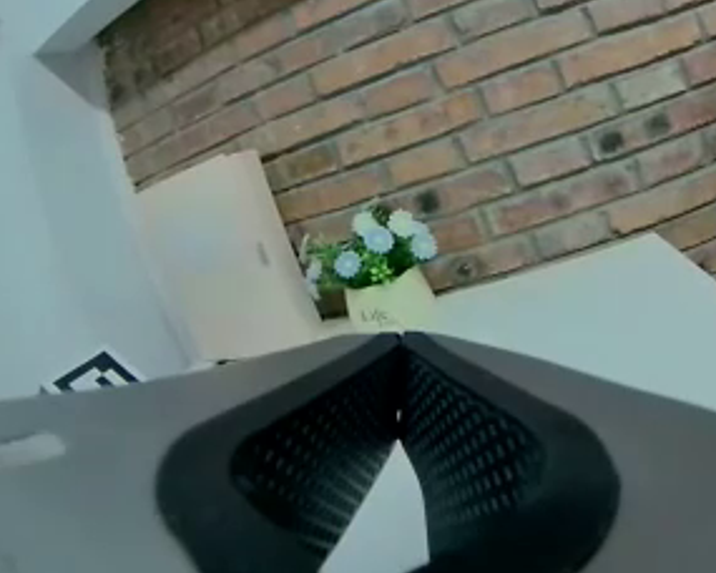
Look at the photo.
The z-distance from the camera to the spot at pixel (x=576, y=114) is 43 centimeters.
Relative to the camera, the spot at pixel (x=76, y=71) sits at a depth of 62 centimeters.
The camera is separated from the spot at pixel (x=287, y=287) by 59 centimeters.
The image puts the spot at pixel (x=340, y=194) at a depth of 60 centimeters.
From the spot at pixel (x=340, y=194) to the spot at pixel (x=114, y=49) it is 59 centimeters.
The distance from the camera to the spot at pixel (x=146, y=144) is 69 centimeters.
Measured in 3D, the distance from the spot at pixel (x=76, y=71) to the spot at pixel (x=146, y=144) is 23 centimeters.
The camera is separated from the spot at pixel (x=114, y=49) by 63 centimeters.
